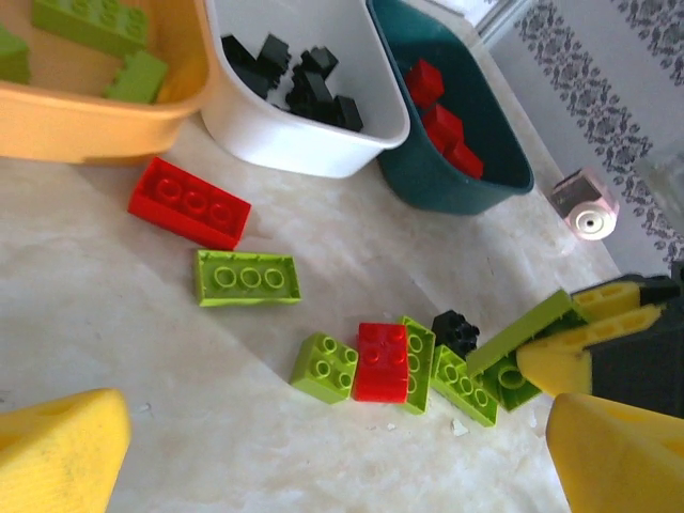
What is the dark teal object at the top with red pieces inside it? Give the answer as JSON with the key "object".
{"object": "bin"}
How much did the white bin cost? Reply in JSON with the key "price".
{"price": "can't tell from the photo"}
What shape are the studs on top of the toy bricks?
The studs are round.
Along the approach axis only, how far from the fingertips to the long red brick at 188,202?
16.8 cm
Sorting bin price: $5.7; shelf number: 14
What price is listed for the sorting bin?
The sorting bin is listed at $5.7.
